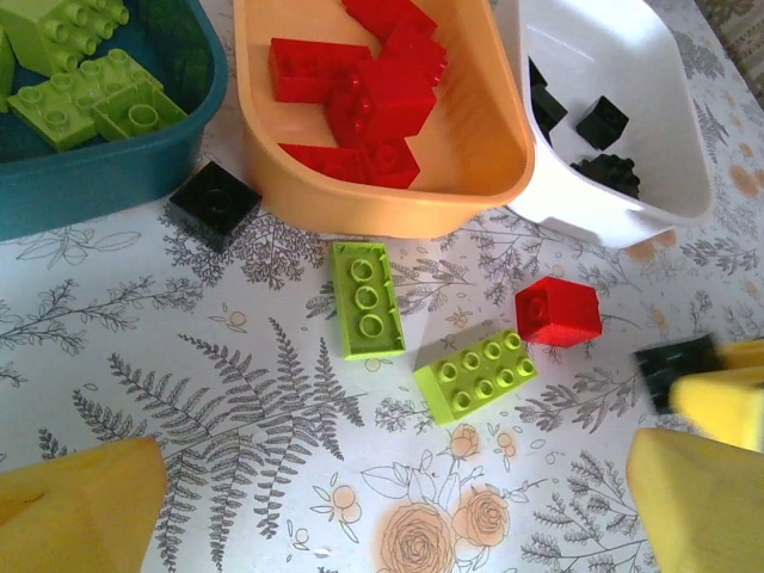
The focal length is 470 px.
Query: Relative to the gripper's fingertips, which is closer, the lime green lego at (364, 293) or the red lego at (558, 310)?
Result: lime green lego
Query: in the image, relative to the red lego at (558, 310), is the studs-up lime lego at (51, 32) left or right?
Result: left
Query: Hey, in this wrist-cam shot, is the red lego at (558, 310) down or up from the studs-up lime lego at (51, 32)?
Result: down
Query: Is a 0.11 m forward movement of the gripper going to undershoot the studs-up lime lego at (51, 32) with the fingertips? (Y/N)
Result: Y.
